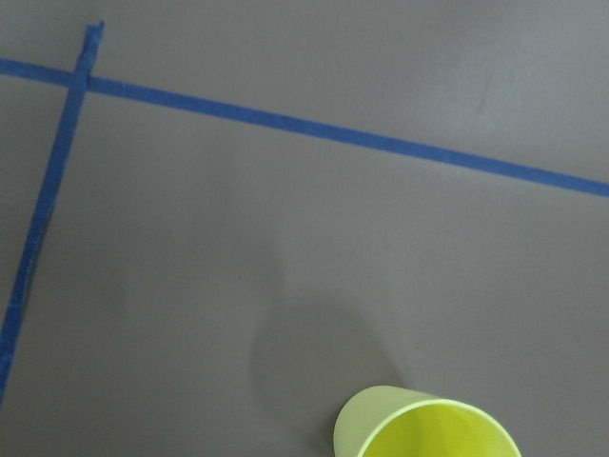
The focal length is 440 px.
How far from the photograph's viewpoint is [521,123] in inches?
11.53

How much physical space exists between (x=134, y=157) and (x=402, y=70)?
176 mm

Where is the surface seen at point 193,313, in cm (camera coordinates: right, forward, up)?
(-6.3, 25.0, -4.7)

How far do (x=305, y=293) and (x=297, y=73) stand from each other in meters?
0.14

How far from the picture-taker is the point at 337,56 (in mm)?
283

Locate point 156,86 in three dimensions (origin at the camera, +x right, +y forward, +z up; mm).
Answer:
(-89, 266, 87)

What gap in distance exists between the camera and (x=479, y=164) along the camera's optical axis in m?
0.28

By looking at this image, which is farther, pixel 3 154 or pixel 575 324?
pixel 575 324

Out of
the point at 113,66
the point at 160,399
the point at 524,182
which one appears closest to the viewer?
the point at 160,399

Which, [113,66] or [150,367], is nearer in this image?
[150,367]

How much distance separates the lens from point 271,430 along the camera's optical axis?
0.808 feet

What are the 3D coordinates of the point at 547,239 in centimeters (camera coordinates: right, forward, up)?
(15.6, 28.4, -0.5)

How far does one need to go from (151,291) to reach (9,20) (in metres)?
0.18

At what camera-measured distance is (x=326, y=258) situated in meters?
0.26

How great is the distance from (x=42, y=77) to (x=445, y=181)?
0.25 metres

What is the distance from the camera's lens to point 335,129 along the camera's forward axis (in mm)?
276

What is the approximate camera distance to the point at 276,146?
0.886ft

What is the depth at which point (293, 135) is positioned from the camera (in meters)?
0.27

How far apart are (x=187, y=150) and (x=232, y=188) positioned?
0.03 m

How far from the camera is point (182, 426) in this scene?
0.791 ft

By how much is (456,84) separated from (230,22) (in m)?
0.15

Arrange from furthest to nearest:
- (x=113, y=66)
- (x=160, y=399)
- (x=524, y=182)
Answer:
(x=524, y=182)
(x=113, y=66)
(x=160, y=399)
